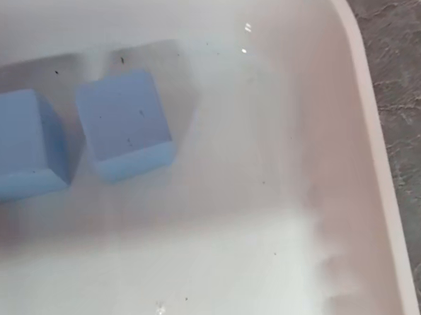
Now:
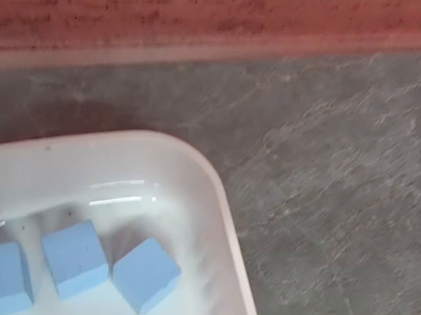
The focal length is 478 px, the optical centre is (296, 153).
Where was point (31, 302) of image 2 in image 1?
[64, 183]
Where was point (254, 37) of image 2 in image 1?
out of view
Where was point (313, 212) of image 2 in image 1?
out of view
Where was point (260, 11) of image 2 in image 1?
out of view
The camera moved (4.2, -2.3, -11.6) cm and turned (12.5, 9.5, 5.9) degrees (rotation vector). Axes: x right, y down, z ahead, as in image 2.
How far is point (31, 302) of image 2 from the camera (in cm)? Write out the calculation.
Same point in image 1: (64, 183)
Lens distortion: small, but non-square pixels can throw off triangulation
Depth ≈ 28.4 cm
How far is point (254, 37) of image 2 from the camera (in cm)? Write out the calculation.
Same point in image 1: out of view, so can't triangulate
Depth ≈ 46.8 cm
